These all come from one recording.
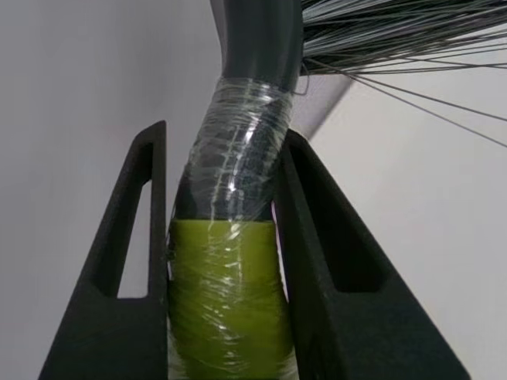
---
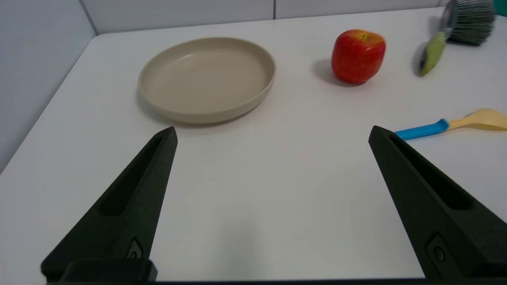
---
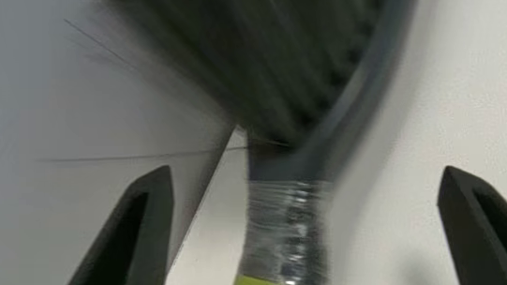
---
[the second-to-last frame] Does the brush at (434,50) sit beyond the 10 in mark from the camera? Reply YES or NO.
YES.

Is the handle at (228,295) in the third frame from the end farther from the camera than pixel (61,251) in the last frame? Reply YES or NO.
NO.

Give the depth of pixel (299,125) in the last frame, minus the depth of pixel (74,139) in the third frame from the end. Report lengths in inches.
-9.3 in.

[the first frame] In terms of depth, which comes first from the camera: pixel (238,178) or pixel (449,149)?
Pixel (238,178).

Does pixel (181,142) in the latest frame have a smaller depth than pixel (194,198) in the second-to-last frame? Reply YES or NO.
YES.

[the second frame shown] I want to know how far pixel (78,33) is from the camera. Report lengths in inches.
20.1 in.

